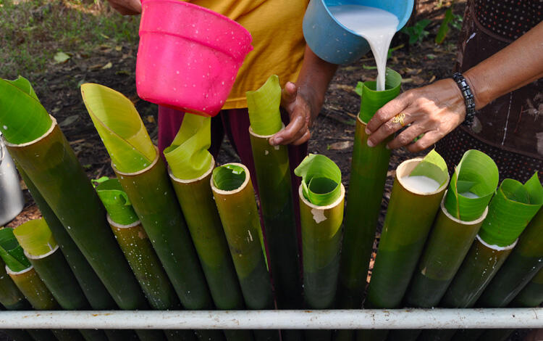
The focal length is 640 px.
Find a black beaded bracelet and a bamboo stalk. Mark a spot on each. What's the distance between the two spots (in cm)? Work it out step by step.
Black beaded bracelet: at (466, 98), depth ≈ 91.0 cm
Bamboo stalk: at (278, 219), depth ≈ 100.0 cm
Offset in the image plane ≈ 32.3 cm
Depth offset = 100.0 − 91.0 = 9.0 cm
Total distance = √(offset in the image plane² + depth offset²) = √(32.3² + 9.0²) = 33.5 cm
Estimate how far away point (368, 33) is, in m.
0.863
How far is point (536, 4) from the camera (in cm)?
99.8
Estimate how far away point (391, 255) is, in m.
0.914
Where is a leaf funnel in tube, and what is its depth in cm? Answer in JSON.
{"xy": [119, 128], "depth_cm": 83.4}
